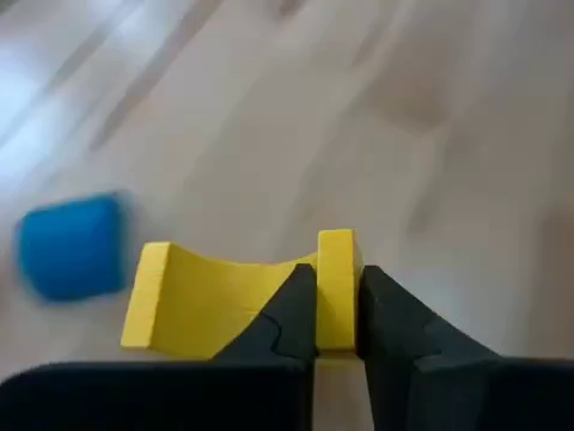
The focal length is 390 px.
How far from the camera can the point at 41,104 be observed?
187mm

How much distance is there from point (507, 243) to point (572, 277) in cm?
2.3

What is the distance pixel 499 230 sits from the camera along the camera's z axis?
140mm

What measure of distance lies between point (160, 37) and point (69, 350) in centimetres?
15.5

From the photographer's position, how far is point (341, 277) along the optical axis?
0.298ft

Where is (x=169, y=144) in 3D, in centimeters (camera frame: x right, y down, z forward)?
(-5.1, -3.1, 17.0)

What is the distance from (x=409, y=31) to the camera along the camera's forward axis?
193 mm

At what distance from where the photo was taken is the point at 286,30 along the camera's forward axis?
0.20 m

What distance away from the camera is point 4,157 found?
174 millimetres

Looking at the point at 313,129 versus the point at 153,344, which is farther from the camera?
the point at 313,129

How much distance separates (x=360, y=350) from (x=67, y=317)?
0.348 feet

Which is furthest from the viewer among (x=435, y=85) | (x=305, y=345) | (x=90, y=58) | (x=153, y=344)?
(x=90, y=58)

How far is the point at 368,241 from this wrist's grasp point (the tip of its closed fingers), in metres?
0.04

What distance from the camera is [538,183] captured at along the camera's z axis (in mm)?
148

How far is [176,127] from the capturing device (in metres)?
0.17

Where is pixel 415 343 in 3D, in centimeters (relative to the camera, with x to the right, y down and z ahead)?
(2.2, 2.1, 6.4)

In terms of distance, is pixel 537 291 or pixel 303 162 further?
pixel 303 162

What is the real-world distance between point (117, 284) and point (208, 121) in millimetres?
80

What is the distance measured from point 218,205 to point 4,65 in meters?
0.15

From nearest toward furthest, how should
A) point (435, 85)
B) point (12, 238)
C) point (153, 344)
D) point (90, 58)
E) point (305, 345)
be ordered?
point (305, 345) < point (153, 344) < point (12, 238) < point (435, 85) < point (90, 58)

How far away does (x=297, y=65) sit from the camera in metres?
0.19

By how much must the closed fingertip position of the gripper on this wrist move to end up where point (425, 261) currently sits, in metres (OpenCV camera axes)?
(0.036, -0.004, 0.028)

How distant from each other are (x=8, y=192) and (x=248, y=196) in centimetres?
10.1

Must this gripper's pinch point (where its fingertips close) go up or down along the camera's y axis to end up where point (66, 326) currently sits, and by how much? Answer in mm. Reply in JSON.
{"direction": "down", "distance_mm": 19}

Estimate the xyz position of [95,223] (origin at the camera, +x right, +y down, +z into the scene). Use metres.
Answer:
(-0.065, 0.003, 0.134)

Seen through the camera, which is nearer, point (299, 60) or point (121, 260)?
point (121, 260)

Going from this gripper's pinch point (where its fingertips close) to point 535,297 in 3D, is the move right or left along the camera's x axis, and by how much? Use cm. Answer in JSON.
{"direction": "right", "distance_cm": 7.1}
